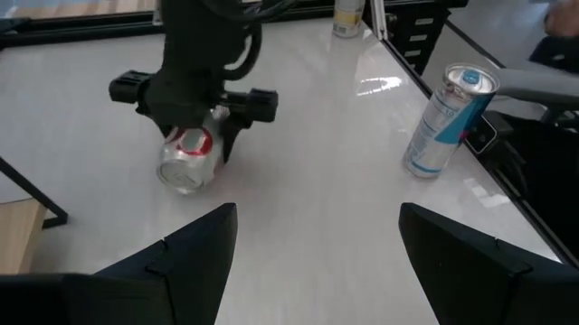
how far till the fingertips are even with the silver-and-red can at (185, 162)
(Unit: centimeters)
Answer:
The silver-and-red can at (185, 162) is 17.2 centimetres ahead.
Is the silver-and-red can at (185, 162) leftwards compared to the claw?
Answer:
Yes
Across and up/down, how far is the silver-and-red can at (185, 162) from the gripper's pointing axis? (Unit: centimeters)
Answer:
Move 11.4 centimetres left and 3.8 centimetres down.
